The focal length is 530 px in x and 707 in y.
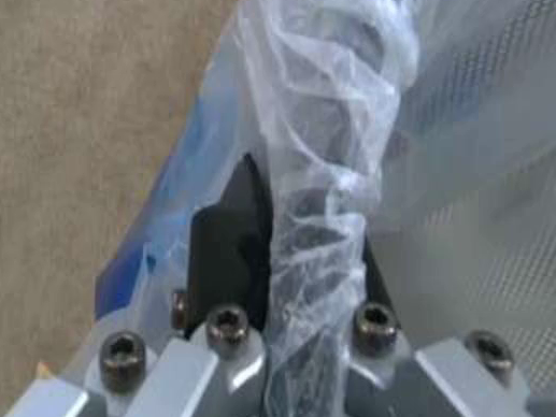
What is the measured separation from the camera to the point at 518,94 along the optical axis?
195mm

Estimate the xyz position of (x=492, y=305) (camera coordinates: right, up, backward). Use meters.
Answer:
(0.088, -0.030, -0.230)

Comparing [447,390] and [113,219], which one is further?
[113,219]

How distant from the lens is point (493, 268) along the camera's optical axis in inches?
8.98

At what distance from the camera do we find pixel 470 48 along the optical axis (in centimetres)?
17.6

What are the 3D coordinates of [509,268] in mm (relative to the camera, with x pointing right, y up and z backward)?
(93, -18, -226)

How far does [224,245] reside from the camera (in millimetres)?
116

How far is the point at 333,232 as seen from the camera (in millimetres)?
106

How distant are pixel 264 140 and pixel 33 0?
48.6 cm

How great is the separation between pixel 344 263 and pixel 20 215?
16.43 inches

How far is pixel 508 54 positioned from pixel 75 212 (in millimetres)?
381

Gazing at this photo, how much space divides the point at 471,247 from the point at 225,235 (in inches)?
5.74

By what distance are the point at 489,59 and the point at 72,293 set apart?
0.367m

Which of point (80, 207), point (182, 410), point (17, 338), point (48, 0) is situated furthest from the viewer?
point (48, 0)

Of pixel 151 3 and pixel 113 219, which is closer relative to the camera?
pixel 113 219

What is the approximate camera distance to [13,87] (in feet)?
1.575

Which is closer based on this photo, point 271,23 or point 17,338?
point 271,23

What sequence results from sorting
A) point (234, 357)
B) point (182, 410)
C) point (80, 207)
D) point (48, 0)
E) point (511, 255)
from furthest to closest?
point (48, 0) → point (80, 207) → point (511, 255) → point (234, 357) → point (182, 410)

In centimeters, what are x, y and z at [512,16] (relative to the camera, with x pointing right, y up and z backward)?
(7.2, 4.4, -17.1)

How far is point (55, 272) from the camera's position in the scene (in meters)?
0.441

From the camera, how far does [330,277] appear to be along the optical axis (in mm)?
104

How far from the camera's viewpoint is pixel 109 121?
496 millimetres
